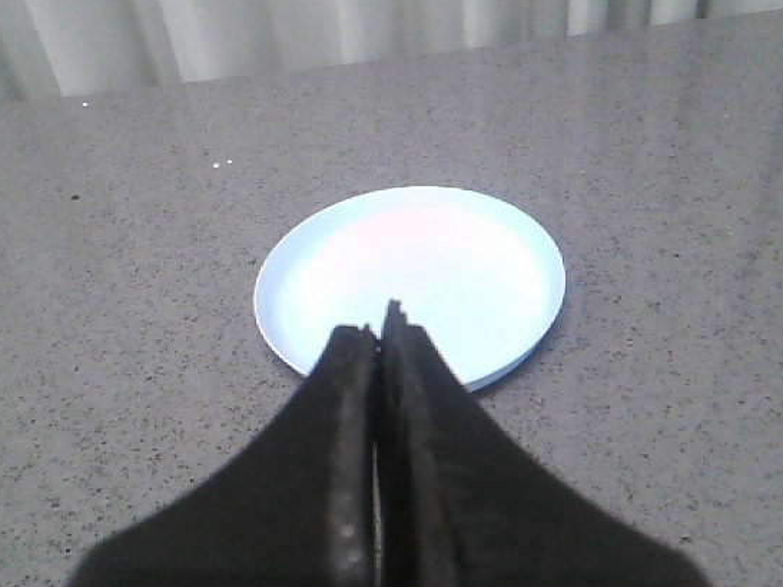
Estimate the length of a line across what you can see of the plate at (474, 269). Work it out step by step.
Real span ≈ 18.3 cm
Opposite edges: (261, 271), (562, 297)
Span in the image = √((562 − 261)² + (297 − 271)²) = 302 px
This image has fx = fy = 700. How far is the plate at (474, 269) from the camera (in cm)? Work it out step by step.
Depth = focal length × real span ÷ span in the image = 700 × 18.3 ÷ 302 = 42.4 cm
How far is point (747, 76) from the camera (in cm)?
60.9
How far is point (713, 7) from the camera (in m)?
0.744
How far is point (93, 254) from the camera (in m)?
0.509
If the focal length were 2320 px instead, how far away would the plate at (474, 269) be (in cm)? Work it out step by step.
Depth = focal length × real span ÷ span in the image = 2320 × 18.3 ÷ 302 = 140.6 cm
